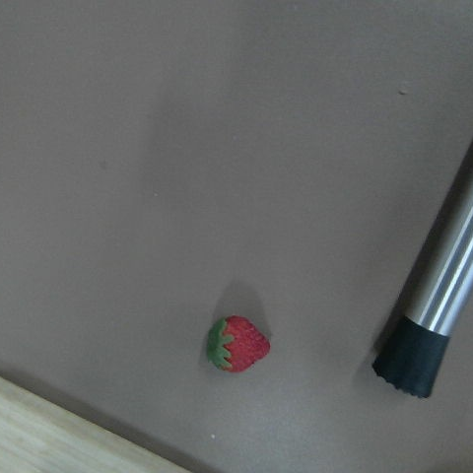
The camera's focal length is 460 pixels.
<question>The strawberry width?
A: 3 centimeters
B: 2 centimeters</question>
<answer>A</answer>
<question>Looking at this photo, what's the depth of the strawberry?
A: 39 centimeters
B: 61 centimeters
C: 96 centimeters
D: 25 centimeters</question>
<answer>D</answer>
